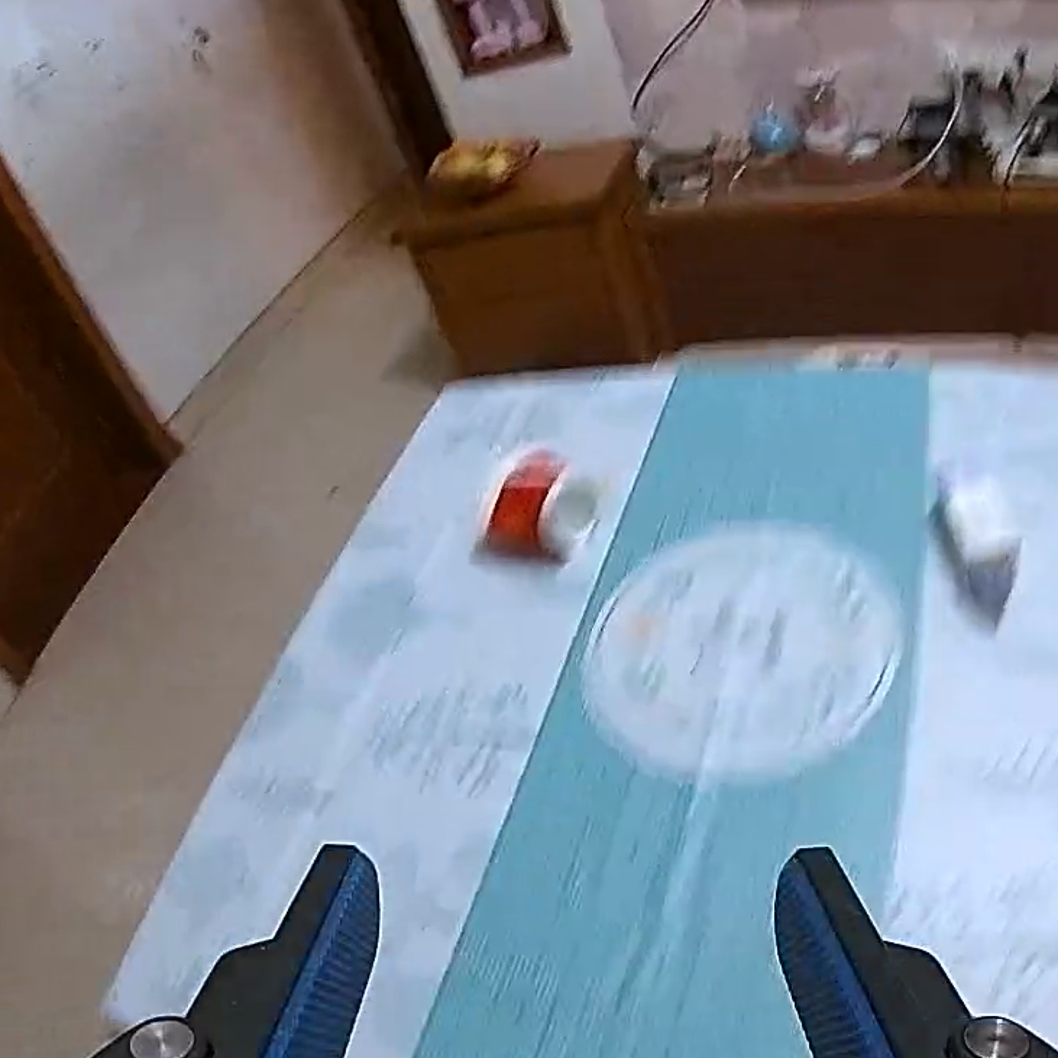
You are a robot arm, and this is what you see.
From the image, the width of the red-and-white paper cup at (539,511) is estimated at 8.3 cm.
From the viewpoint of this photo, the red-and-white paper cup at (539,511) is 65.7 cm away.
